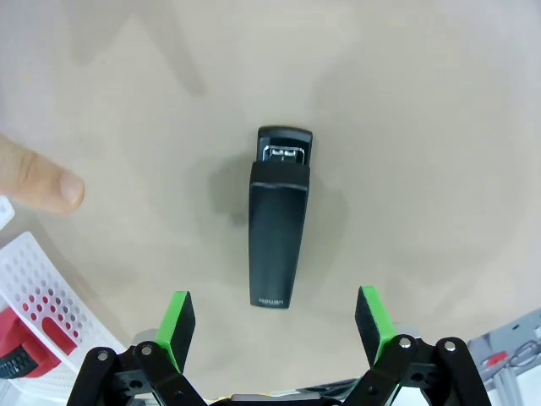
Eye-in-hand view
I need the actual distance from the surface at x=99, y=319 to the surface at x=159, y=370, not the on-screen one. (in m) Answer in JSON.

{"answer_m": 0.269}

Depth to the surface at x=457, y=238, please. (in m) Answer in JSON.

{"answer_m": 0.211}

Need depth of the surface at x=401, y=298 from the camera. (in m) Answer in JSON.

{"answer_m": 0.244}

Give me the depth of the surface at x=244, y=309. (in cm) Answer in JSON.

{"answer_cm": 25.9}

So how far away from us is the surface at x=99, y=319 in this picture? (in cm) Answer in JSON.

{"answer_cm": 28.9}

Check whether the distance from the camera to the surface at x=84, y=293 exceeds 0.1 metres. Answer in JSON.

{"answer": true}

